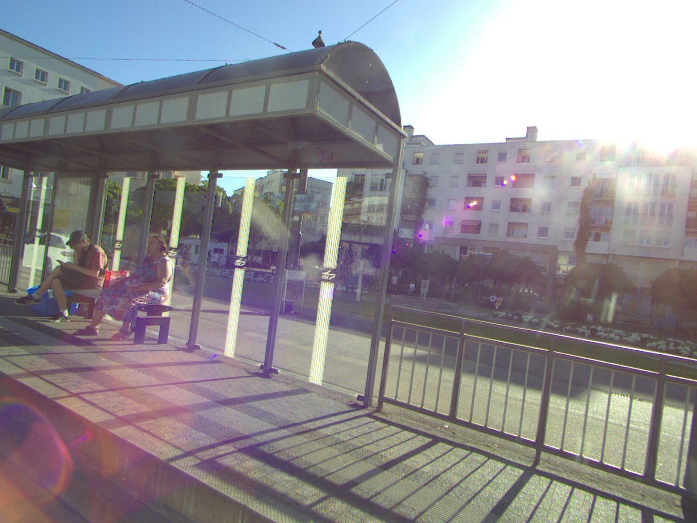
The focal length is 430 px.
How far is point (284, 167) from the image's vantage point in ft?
15.9

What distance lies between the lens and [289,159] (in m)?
4.72

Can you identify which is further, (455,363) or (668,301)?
(668,301)

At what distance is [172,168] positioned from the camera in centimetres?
587

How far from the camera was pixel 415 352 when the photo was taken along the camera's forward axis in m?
8.88

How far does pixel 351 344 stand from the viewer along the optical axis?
8584 millimetres

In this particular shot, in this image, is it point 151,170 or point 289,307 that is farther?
point 289,307

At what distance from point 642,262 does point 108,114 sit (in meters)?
50.8

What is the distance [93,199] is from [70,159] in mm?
1321

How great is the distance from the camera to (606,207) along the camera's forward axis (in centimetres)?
4673

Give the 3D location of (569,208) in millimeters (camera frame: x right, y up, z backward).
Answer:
(24546, 5611, -47180)

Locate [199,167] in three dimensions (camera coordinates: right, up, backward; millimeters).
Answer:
(-1936, 1176, -5703)

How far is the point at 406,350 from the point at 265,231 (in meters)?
71.4

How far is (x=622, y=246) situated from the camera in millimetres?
43454

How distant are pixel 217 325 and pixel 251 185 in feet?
12.9

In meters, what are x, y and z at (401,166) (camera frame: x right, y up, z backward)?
(0.50, 0.86, -4.03)

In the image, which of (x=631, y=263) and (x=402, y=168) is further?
(x=631, y=263)

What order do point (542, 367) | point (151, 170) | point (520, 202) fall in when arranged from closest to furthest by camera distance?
point (151, 170) → point (542, 367) → point (520, 202)

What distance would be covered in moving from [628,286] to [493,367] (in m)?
37.3

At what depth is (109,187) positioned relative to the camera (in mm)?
6979

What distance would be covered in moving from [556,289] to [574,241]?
9.95 m

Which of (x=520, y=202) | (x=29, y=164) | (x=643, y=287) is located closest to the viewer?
(x=29, y=164)

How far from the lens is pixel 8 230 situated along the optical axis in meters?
33.4
